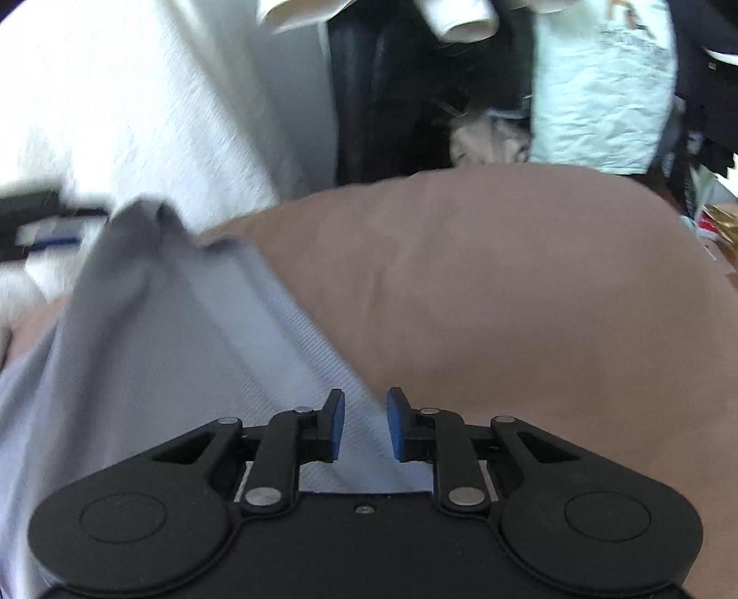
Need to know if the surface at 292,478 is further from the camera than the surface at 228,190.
No

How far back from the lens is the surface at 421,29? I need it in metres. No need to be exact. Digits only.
0.43

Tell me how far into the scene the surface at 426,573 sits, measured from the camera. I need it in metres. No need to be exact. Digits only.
0.04

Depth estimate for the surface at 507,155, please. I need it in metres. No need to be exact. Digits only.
0.56

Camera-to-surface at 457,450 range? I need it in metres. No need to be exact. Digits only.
0.07

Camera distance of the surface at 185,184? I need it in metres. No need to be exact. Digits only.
0.43

